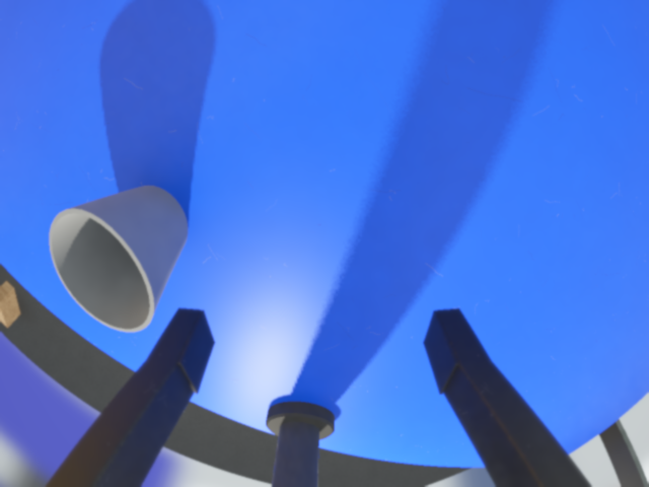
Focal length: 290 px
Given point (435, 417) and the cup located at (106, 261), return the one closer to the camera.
I'd say the cup located at (106, 261).
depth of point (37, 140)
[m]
0.161 meters or so.
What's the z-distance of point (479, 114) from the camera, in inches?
The camera is 6.1 inches from point (479, 114).
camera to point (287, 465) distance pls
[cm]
Depth: 24.7 centimeters.
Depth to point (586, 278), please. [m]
It's about 0.216 meters away.
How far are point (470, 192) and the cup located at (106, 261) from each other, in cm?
About 27.4 centimeters.
